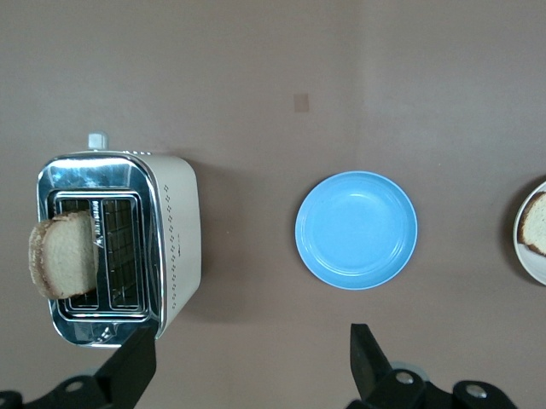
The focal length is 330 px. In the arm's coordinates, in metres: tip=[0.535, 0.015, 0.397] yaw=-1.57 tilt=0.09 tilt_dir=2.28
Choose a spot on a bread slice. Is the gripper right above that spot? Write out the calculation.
Bread slice: at (63, 255)
Spot straight below the gripper: (285, 210)
Error right in the image ≈ -0.247 m
Error up in the image ≈ -0.019 m
Image right, in the arm's axes = (cos(yaw), sin(yaw)) = (cos(-1.57), sin(-1.57)) = (0.001, -1.000)
Image up, in the arm's axes = (-sin(yaw), cos(yaw)) = (1.000, 0.001)
Move = error right × image right + error up × image up = -0.247 × (0.001, -1.000) + (-0.019) × (1.000, 0.001) = (-0.019, 0.247) m
New position = tip + move = (0.535, 0.015) + (-0.019, 0.247) = (0.516, 0.262) m
Distance to move = √((-0.019)² + 0.247²) = 0.248 m
Lined up (within 0.02 m)? 0.248 ≥ 0.02, so no
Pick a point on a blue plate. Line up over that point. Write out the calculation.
Blue plate: at (357, 219)
Spot straight below the gripper: (285, 210)
Error right in the image ≈ 0.120 m
Error up in the image ≈ -0.015 m
Image right, in the arm's axes = (cos(yaw), sin(yaw)) = (cos(-1.57), sin(-1.57)) = (0.001, -1.000)
Image up, in the arm's axes = (-sin(yaw), cos(yaw)) = (1.000, 0.001)
Move = error right × image right + error up × image up = 0.120 × (0.001, -1.000) + (-0.015) × (1.000, 0.001) = (-0.015, -0.120) m
New position = tip + move = (0.535, 0.015) + (-0.015, -0.120) = (0.520, -0.105) m
Distance to move = √((-0.015)² + (-0.120)²) = 0.121 m
Lined up before moving (within 0.02 m)? 0.121 ≥ 0.02, so no
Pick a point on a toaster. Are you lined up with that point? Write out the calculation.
Toaster: at (139, 195)
Spot straight below the gripper: (285, 210)
Error right in the image ≈ -0.165 m
Error up in the image ≈ 0.047 m
Image right, in the arm's axes = (cos(yaw), sin(yaw)) = (cos(-1.57), sin(-1.57)) = (0.001, -1.000)
Image up, in the arm's axes = (-sin(yaw), cos(yaw)) = (1.000, 0.001)
Move = error right × image right + error up × image up = -0.165 × (0.001, -1.000) + 0.047 × (1.000, 0.001) = (0.047, 0.165) m
New position = tip + move = (0.535, 0.015) + (0.047, 0.165) = (0.582, 0.180) m
Distance to move = √(0.047² + 0.165²) = 0.172 m
Lined up (within 0.02 m)? 0.172 ≥ 0.02, so no
